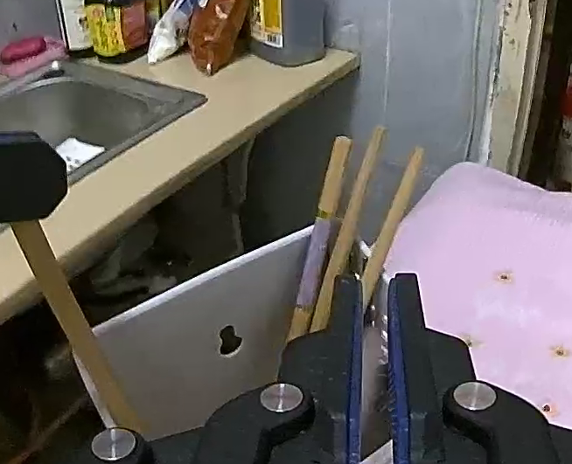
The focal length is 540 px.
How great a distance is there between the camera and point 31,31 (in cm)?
85.7

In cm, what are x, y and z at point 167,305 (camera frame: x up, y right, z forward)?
(-2.7, -4.3, 19.1)

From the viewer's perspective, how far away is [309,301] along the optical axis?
0.214 m

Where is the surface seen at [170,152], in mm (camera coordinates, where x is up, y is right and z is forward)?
(84, -127, 582)

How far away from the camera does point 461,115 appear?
739 millimetres

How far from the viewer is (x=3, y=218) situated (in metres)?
0.112

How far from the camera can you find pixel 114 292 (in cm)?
90.5

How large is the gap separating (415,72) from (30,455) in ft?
2.603

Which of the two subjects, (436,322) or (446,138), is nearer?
(436,322)

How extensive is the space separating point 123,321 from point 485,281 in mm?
288

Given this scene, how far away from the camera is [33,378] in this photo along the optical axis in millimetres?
755

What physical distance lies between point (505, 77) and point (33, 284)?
24.78 inches

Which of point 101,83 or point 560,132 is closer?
point 101,83

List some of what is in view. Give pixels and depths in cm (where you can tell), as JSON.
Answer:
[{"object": "long flat wooden utensil", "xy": [73, 318]}, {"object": "beige counter", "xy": [204, 126], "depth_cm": 62.1}, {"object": "white perforated utensil holder", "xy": [186, 344], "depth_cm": 20.7}]

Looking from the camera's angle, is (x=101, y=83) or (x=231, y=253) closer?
(x=101, y=83)

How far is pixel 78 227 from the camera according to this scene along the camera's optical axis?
48.5 centimetres

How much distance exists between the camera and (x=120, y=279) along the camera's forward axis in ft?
3.007

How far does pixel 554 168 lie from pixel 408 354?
170.2cm
